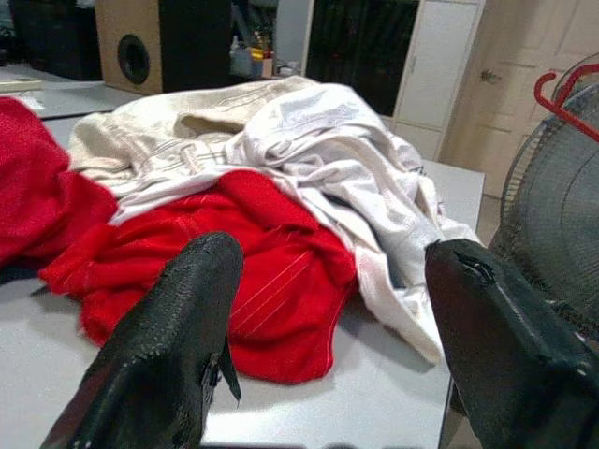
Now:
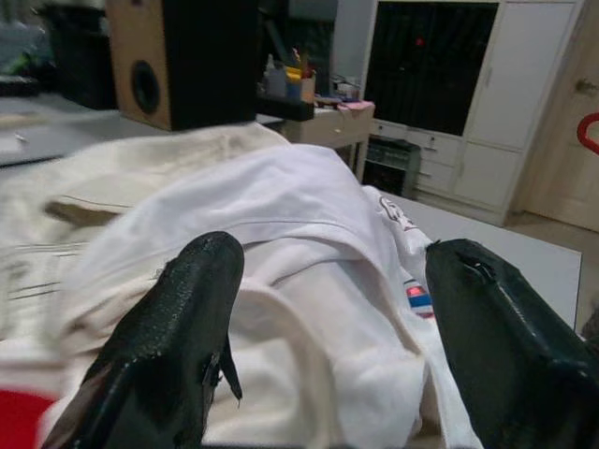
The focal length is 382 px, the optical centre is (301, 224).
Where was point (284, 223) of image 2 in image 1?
[347, 118]
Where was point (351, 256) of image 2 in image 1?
[382, 134]
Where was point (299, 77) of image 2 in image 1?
[260, 57]
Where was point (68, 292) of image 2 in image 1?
[253, 143]
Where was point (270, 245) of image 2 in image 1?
[341, 128]
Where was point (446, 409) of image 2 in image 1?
[435, 199]
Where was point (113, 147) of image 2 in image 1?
[160, 98]
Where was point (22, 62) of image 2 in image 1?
out of view
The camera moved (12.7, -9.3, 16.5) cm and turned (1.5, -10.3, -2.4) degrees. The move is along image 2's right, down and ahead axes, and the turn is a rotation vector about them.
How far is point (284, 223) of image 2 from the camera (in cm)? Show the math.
In image 1: (347, 118)
Lens distortion: small
Without the rotation = (347, 118) rotated by (-1.5, 10.3, 2.4) degrees = (423, 128)
Disparity in x = 423 - 284 = 139 px
Pixels from centre = 423 - 301 = 122 px
Depth = (focal length * move right - pixels from centre * move ahead) / disparity = (382 * 12.7 - 122 * 16.5) / 139 = (4851.4 - 2013) / 139 = 2838.4 / 139 = 20.4 cm
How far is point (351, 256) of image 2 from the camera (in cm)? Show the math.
In image 1: (382, 134)
Lens distortion: small
Without the rotation = (382, 134) rotated by (-1.5, 10.3, 2.4) degrees = (460, 145)
Disparity in y = 145 - 256 = -111 px
Pixels from centre = 145 - 224 = -79 px
Depth = (focal length * move down - pixels from centre * move ahead) / disparity = (382 * (-9.3) - (-79) * 16.5) / (-111) = (-3552.6 - (-1303.5)) / (-111) = -2249.1 / (-111) = 20.3 cm
